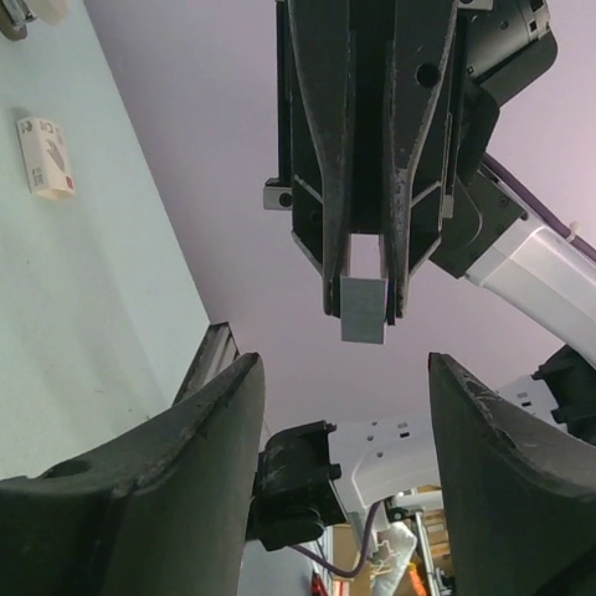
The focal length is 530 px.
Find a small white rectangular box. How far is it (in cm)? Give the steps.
Location: (50, 174)
Edges: (37, 117), (54, 199)
Apparent size = sqrt((54 - 37)^2 + (199 - 117)^2) = 84 px
Real size: about 5.8 cm
Depth = focal length * real size / apparent size = 530 * 5.8 / 84 = 36.6 cm
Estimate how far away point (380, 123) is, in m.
0.18
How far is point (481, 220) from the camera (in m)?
0.30
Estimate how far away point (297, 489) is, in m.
0.43
